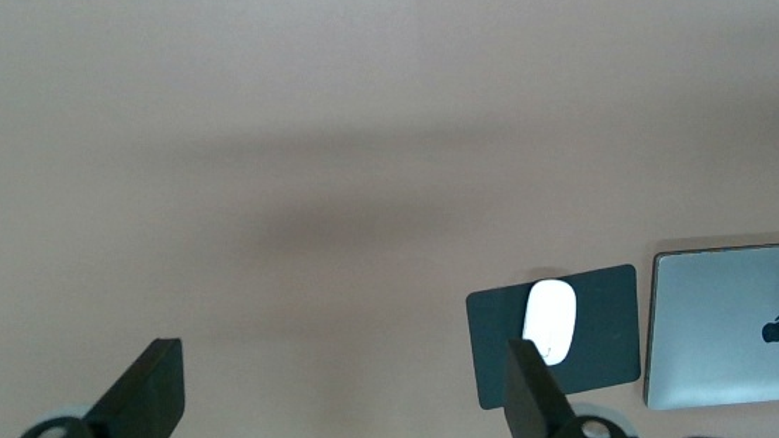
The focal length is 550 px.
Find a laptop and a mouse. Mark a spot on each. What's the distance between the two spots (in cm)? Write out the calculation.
Laptop: at (736, 311), depth ≈ 65.7 cm
Mouse: at (548, 326), depth ≈ 64.0 cm
Difference across the image ≈ 23.4 cm
Depth difference = 65.7 - 64.0 = 1.7 cm
Straight-line distance = √(difference across the image² + depth difference²) = √(23.4² + 1.7²) = 23.5 cm
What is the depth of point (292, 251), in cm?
61.4
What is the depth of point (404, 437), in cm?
68.0
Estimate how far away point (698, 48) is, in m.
0.591
